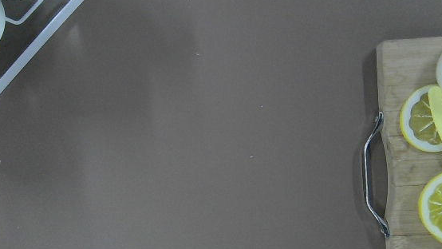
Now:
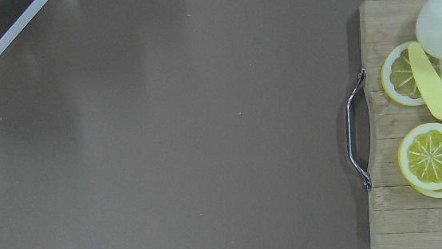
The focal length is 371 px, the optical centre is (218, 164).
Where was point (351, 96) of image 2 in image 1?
[368, 141]
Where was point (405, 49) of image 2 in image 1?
[425, 93]
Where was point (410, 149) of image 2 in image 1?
[431, 199]
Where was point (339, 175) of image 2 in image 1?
[355, 222]
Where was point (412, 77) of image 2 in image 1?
[432, 122]
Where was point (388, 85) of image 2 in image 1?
[407, 130]
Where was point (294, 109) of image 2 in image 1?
[307, 153]
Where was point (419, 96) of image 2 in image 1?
[439, 142]
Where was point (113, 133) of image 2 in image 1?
[119, 177]
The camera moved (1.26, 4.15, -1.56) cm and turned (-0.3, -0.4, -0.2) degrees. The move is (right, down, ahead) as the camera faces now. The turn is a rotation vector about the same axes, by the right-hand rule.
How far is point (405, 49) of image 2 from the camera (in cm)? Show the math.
In image 1: (425, 93)
Lens distortion: small
Without the rotation = (425, 93) rotated by (0.3, 0.4, 0.2) degrees = (429, 91)
Disparity in y = 91 − 49 = 42 px
Pixels from centre = 91 − 164 = -73 px
Depth = (focal length × move down − pixels from centre × move ahead) / disparity = (371 × 4.15 − (-73) × (-1.56)) / 42 = (1539.65 − 113.88) / 42 = 1425.77 / 42 = 33.9 cm
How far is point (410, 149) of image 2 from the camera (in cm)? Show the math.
In image 1: (431, 199)
Lens distortion: small
Without the rotation = (431, 199) rotated by (0.3, 0.4, 0.2) degrees = (434, 198)
Disparity in y = 198 − 149 = 49 px
Pixels from centre = 198 − 164 = 34 px
Depth = (focal length × move down − pixels from centre × move ahead) / disparity = (371 × 4.15 − 34 × (-1.56)) / 49 = (1539.65 − (-53.04)) / 49 = 1592.69 / 49 = 32.5 cm
